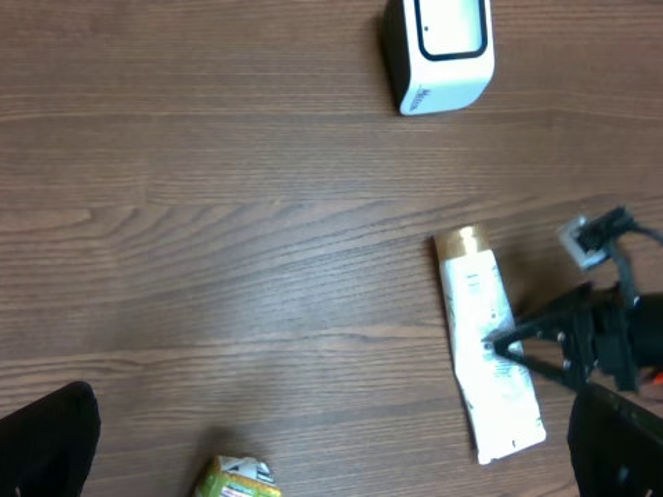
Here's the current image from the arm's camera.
In terms of depth, which comes first from the camera: the point at (39, 296) or the point at (575, 435)? Tell me briefly. Answer: The point at (575, 435) is nearer the lens.
Would you say the point at (326, 141) sits under 0.7 m away from the camera? (Y/N) Answer: Y
When you look at this picture and think about how far things are from the camera, which would you say is nearer, the point at (365, 307) or the point at (49, 427)? Tell me briefly. Answer: The point at (49, 427) is the nearer one.
I'm checking: the point at (206, 188) further than 0.9 m from the camera? (Y/N) Answer: N
